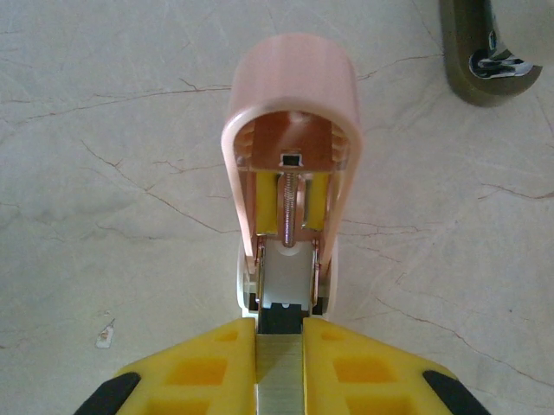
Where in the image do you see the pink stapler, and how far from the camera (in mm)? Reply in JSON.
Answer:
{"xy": [293, 95], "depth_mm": 48}

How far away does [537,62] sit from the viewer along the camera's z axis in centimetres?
8.7

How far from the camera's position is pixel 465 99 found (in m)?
0.11

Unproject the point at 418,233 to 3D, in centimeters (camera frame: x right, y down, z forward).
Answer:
(4.9, 0.8, 11.4)

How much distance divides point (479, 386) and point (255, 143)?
112 millimetres

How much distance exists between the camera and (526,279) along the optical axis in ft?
0.36

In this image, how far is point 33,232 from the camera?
0.12 metres

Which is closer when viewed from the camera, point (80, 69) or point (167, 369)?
point (167, 369)

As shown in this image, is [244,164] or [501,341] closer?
[244,164]

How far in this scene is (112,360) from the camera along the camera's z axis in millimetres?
118

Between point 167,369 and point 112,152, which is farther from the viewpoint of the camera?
point 112,152

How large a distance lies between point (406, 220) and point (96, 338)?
11.5 cm

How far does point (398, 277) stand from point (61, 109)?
13.3cm

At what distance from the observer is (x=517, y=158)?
0.11 metres

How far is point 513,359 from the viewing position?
11.1cm

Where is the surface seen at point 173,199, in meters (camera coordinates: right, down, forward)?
(-0.035, -0.003, 0.119)

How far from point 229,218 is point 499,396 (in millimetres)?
107

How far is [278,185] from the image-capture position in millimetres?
76
